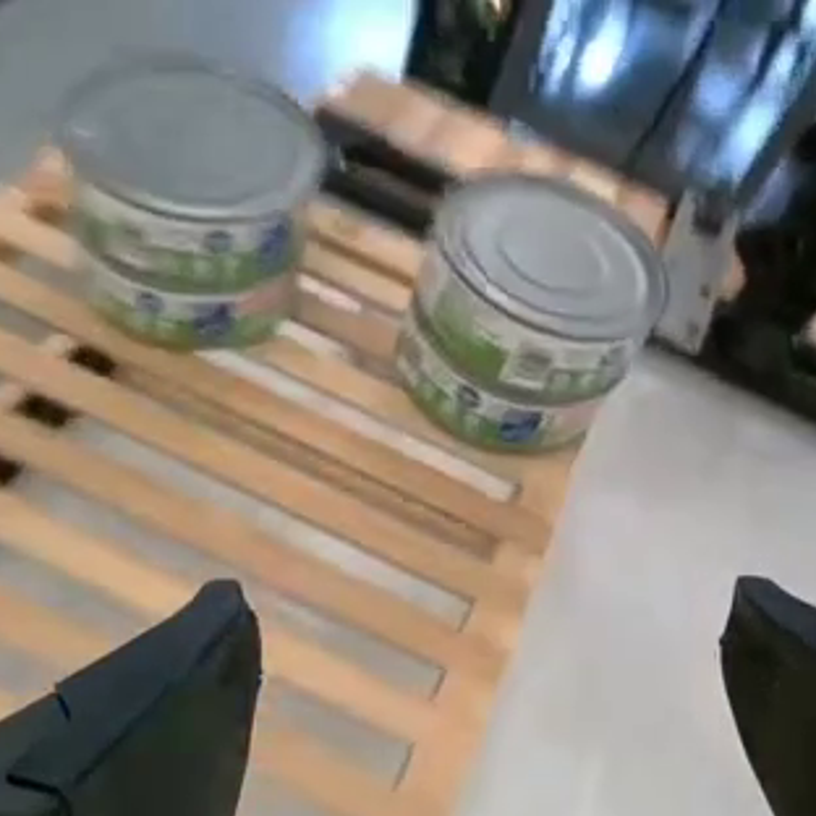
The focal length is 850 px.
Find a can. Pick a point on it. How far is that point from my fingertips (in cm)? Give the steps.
Where the fingertips would meet: pixel (488, 627), depth: about 11.0 cm
Can: pixel (540, 296), depth: about 27.0 cm
Forward = object depth - fingertip depth = 27.0 - 11.0 = 16.0 cm
Right of the fingertips: about 3.1 cm
Down from the fingertips: about -7.7 cm
Straight-line distance = sqrt(forward^2 + right^2 + down^2) = sqrt(16.0^2 + 3.1^2 + (-7.7)^2) = 18.0 cm
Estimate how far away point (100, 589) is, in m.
0.249
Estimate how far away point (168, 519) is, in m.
0.266
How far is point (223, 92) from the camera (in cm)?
28.8
